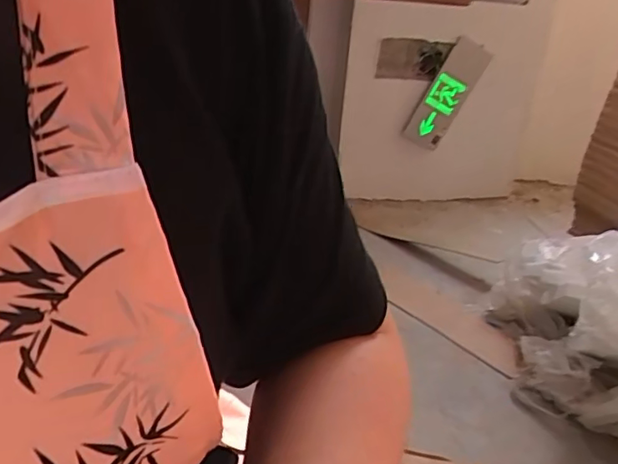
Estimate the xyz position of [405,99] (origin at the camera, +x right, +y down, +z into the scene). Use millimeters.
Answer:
(297, -408, 1717)

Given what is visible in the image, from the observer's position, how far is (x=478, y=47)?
63.72 inches

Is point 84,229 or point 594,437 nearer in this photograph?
point 84,229

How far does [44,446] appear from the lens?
0.171m

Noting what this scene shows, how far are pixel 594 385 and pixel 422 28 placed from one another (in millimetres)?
1056

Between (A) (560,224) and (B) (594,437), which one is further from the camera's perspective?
(A) (560,224)

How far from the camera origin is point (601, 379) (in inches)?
40.72

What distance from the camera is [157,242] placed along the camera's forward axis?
19.0cm

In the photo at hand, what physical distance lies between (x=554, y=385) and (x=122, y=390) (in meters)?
1.056

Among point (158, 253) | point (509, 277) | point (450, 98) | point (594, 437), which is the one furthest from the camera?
point (450, 98)

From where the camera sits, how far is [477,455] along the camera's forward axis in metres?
0.969

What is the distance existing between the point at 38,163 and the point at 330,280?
0.152 metres

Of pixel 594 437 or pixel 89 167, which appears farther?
pixel 594 437

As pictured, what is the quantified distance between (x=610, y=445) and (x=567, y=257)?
34.1 cm

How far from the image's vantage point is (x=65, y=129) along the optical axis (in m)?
0.179

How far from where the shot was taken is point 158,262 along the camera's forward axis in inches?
7.53

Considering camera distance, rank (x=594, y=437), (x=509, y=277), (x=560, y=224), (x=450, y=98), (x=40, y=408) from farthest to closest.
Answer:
(x=560, y=224), (x=450, y=98), (x=509, y=277), (x=594, y=437), (x=40, y=408)

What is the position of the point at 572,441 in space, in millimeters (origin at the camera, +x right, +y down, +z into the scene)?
(450, 358, 952)

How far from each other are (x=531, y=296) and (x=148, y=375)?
119.3 cm

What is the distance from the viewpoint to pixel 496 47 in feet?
5.278

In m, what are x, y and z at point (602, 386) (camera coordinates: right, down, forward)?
(0.552, 0.291, 1.047)

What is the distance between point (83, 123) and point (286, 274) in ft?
0.382

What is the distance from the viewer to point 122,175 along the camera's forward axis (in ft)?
0.601
